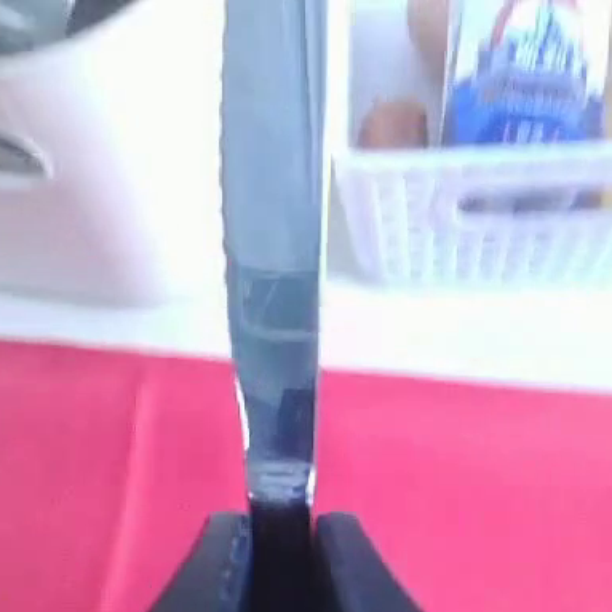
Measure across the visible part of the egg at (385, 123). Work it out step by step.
Actual span ≈ 2.6 cm
Opposite edges: (363, 123), (427, 123)
Apparent span = 427 - 363 = 64 px
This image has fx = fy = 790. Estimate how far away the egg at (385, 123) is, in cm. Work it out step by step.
Depth = focal length * actual span / apparent span = 790 * 2.6 / 64 = 32.1 cm
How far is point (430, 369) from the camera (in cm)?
31.2
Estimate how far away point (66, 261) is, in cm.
31.5
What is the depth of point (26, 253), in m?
0.312
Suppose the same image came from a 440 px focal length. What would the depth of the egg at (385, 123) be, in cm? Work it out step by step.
Depth = focal length * actual span / apparent span = 440 * 2.6 / 64 = 17.9 cm
